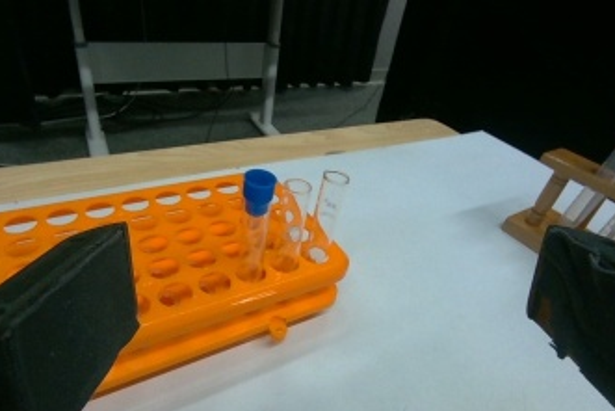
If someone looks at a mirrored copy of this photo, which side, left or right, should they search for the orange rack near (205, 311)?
right
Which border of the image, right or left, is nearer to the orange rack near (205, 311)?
left
